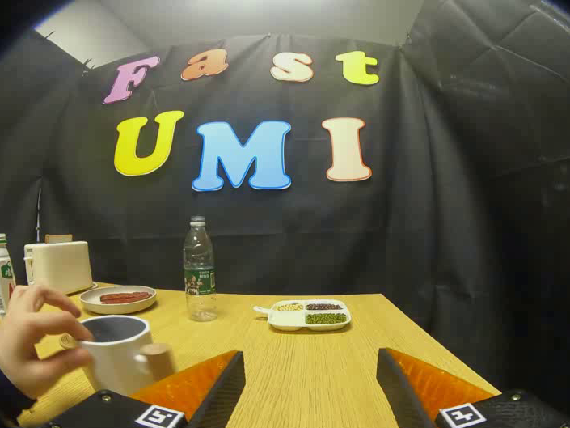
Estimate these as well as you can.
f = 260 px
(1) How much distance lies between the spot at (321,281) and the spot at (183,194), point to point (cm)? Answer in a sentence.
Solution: Measured in 3D, the distance from the spot at (321,281) to the spot at (183,194) is 60 cm.
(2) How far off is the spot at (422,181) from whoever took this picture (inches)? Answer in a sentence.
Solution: In camera coordinates, the spot at (422,181) has a depth of 31 in.
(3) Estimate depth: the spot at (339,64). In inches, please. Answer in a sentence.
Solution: Relative to the camera, the spot at (339,64) sits at a depth of 38 in.
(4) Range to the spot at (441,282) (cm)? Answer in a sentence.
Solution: The range from the camera to the spot at (441,282) is 72 cm.
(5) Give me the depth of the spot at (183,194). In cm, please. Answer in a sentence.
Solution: The spot at (183,194) appears at a camera distance of 91 cm.
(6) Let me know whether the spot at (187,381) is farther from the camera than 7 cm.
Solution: yes
